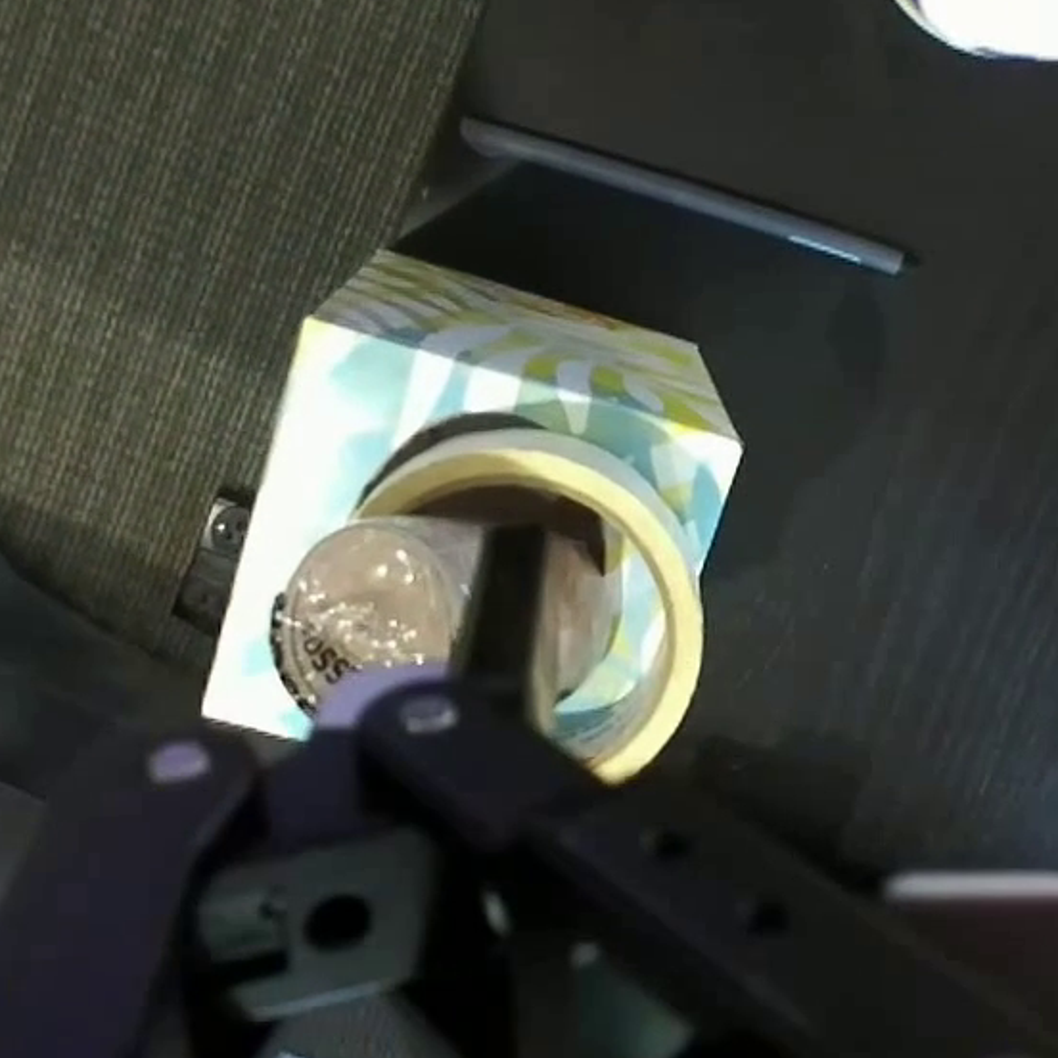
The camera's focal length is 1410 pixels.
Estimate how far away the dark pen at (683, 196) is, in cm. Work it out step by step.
True size: about 15.3 cm
Edges: (460, 131), (905, 262)
Size in the image = sqrt((905 - 460)^2 + (262 - 131)^2) = 464 px
Depth = focal length * true size / size in the image = 1410 * 15.3 / 464 = 46.5 cm
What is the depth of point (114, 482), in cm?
122.0
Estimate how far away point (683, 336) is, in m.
0.479
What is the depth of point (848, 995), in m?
0.077
